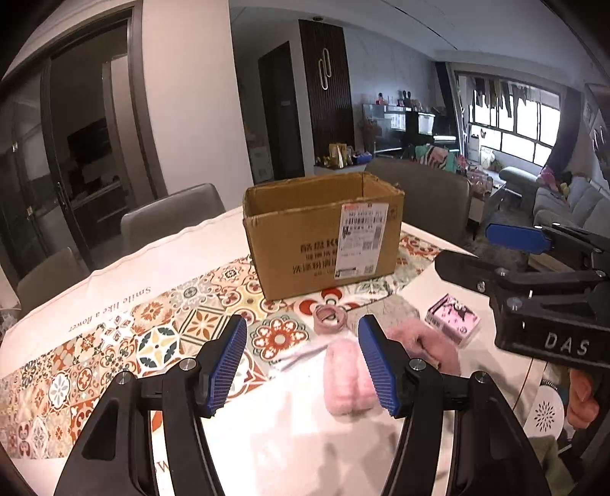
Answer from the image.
Operator: Would you say pixel (x=246, y=71) or pixel (x=381, y=252) is farther from the camera? Answer in a sentence.
Robot: Between pixel (x=246, y=71) and pixel (x=381, y=252), the one lying at greater depth is pixel (x=246, y=71).
Operator: Please compute the straight-line distance between pixel (x=160, y=173) and pixel (x=330, y=139). Answer in a sentence.
Robot: The distance of pixel (x=160, y=173) from pixel (x=330, y=139) is about 2085 mm.
Operator: Of the two, pixel (x=330, y=139) and pixel (x=371, y=305), which is closest to the camera? Answer in a sentence.
Robot: For pixel (x=330, y=139) versus pixel (x=371, y=305), closer to the camera is pixel (x=371, y=305).
Operator: Out of pixel (x=310, y=117) and pixel (x=160, y=173), which is closer in? Answer in a sentence.
Robot: From the camera's viewpoint, the closer of pixel (x=310, y=117) and pixel (x=160, y=173) is pixel (x=160, y=173).
Operator: Work out how far pixel (x=223, y=94) is from the camera's viewpoint. Answer in a sentence.
Robot: The estimated depth of pixel (x=223, y=94) from the camera is 1144 mm.
